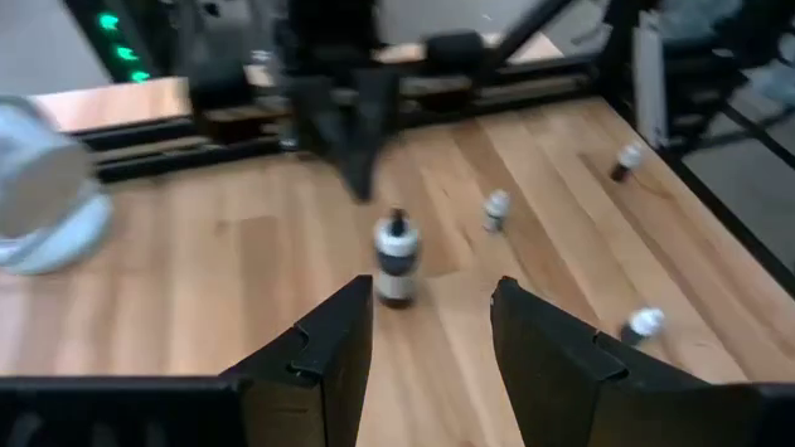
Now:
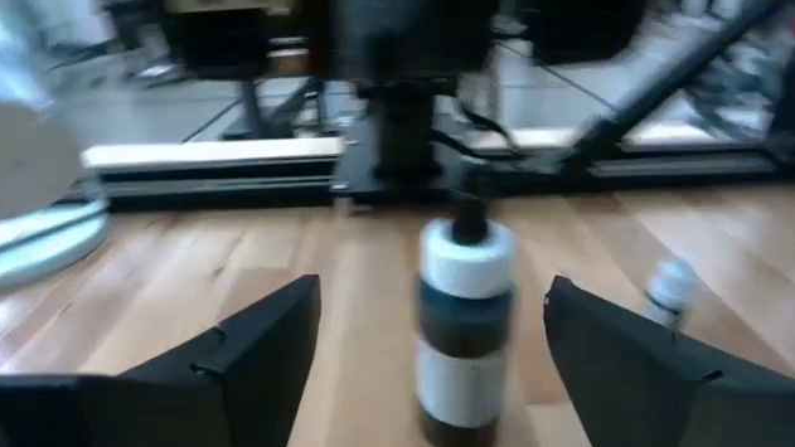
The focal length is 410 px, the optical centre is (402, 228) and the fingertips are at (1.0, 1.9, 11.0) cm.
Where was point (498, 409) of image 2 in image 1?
[414, 286]
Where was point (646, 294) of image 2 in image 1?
[486, 211]
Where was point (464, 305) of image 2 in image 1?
[401, 260]
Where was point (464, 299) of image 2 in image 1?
[402, 259]
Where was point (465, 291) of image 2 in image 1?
[402, 257]
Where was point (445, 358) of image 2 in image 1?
[392, 276]
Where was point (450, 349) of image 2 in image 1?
[395, 274]
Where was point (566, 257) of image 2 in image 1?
[447, 179]
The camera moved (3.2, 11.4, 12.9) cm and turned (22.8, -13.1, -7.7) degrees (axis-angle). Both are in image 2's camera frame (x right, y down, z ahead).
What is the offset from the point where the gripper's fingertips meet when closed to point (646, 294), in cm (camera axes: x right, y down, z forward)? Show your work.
Match in image 1: (486, 211)
Lens distortion: small
Corrected for the turn = (486, 211) rotated by (-22.8, 13.1, 7.7) degrees = (592, 408)
Shift in y = 408 − 294 = 114 px
Pixels from centre = 408 − 228 = 180 px
Depth = (focal length × move down − pixels from centre × move ahead) ÷ shift = (410 × 11.4 − 180 × 12.9) ÷ 114 = (4674 − 2322) ÷ 114 = 2352 ÷ 114 = 20.6 cm
Right of the camera ≈ 12.4 cm
Down from the camera ≈ 3.4 cm
Offset = (right, down, depth) − fingertips = (12.4, 3.4, 20.6) − (1.0, 1.9, 11.0) = (11.4, 1.5, 9.6) cm
Between the fingers? no
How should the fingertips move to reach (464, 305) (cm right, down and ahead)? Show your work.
Match in image 1: (401, 260)
Lens distortion: small
Corrected for the turn = (401, 260) rotated by (-22.8, 13.1, 7.7) degrees = (486, 449)
Shift in y = 449 − 305 = 144 px
Pixels from centre = 449 − 228 = 221 px
Depth = (focal length × move down − pixels from centre × move ahead) ÷ shift = (410 × 11.4 − 221 × 12.9) ÷ 144 = (4674 − 2850.9) ÷ 144 = 1823.1 ÷ 144 = 12.7 cm
Right of the camera = (x − centre x) × depth ÷ focal length = (464 − 402) × 12.7 ÷ 410 = 1.9 cm
Down from the camera = (y − centre y) × depth ÷ focal length = (305 − 228) × 12.7 ÷ 410 = 2.4 cm
Offset = (right, down, depth) − fingertips = (1.9, 2.4, 12.7) − (1.0, 1.9, 11.0) = (0.9, 0.5, 1.7) cm
Between the fingers? maybe
